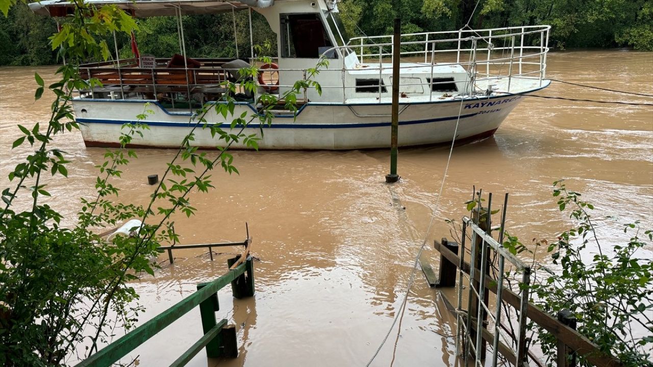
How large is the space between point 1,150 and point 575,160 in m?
13.0

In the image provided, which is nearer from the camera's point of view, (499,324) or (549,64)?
(499,324)

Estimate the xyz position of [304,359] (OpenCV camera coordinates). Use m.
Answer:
(-0.19, 1.54, 4.34)

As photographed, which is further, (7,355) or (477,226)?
(477,226)

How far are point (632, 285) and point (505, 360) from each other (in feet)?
3.94

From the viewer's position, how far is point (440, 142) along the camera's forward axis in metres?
10.8

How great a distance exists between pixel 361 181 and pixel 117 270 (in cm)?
655

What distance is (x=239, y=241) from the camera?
6.79m

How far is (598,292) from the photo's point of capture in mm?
3000

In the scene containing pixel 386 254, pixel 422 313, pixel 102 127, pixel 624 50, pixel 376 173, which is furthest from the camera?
pixel 624 50

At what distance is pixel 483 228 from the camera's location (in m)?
3.50

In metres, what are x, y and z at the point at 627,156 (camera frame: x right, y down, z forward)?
(6.08, -0.54, 10.03)

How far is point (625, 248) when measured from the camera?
328cm

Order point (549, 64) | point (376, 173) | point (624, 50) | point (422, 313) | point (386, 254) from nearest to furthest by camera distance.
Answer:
point (422, 313) < point (386, 254) < point (376, 173) < point (549, 64) < point (624, 50)

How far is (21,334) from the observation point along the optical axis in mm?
2365

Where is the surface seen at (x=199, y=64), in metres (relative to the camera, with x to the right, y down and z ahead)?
(-2.84, -2.65, 11.11)

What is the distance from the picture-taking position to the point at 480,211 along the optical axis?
3426 millimetres

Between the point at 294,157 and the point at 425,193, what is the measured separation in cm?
336

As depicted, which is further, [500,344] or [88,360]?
[500,344]

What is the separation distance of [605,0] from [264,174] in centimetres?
3051

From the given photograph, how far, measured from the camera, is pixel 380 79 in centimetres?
978

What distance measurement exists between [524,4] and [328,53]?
27.5m

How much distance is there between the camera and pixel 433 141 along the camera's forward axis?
422 inches
